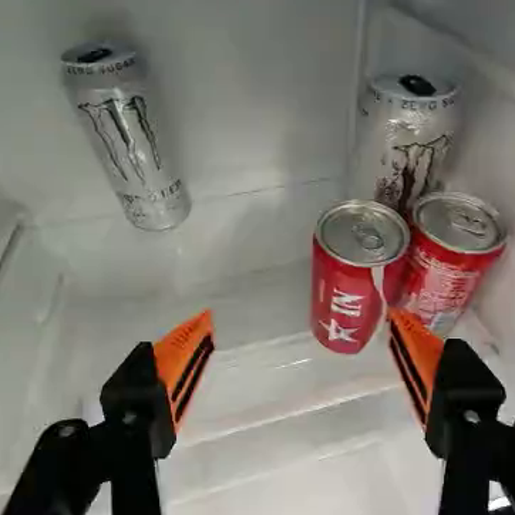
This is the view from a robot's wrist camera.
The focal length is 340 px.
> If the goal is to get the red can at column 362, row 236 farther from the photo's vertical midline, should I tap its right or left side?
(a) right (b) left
b
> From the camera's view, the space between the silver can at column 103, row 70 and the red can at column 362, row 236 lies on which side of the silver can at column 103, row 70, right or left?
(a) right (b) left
a
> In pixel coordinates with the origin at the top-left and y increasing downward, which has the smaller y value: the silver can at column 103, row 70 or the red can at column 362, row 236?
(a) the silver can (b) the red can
a
